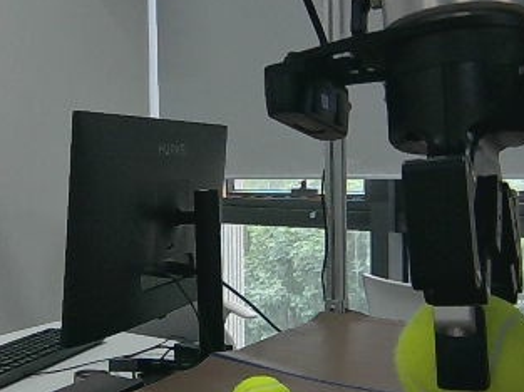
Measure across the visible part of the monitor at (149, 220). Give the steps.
Real size ~ 31.4 cm
Endpoints: (144, 322), (154, 120)
Apparent size = sqrt((154 - 144)**2 + (322 - 120)**2) = 202 px
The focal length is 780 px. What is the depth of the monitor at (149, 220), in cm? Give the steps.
Distance = focal length * real size / apparent size = 780 * 31.4 / 202 = 121.2 cm
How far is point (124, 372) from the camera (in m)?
1.311
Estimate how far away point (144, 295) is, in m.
1.201
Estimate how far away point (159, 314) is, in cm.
124.6
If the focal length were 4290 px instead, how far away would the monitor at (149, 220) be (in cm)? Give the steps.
Distance = focal length * real size / apparent size = 4290 * 31.4 / 202 = 666.9 cm
